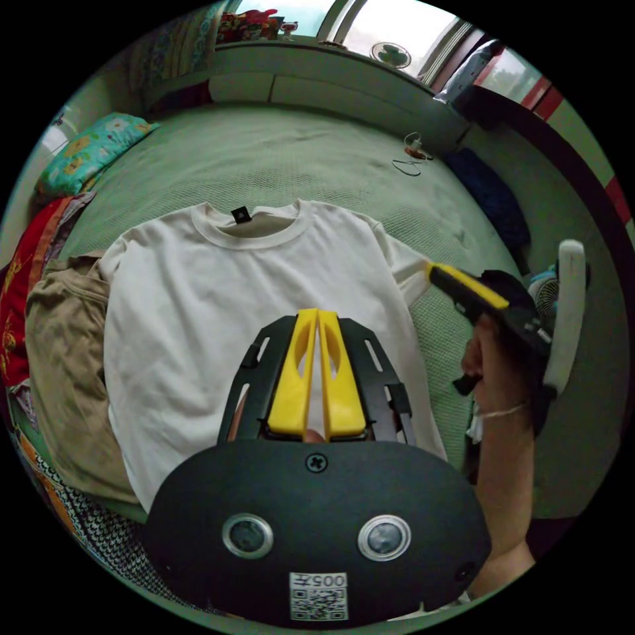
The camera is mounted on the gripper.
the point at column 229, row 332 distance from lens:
24.8 cm
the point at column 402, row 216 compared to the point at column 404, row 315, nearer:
The point at column 404, row 315
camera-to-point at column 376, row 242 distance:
35.4 cm
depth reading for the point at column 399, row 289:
33.0 cm
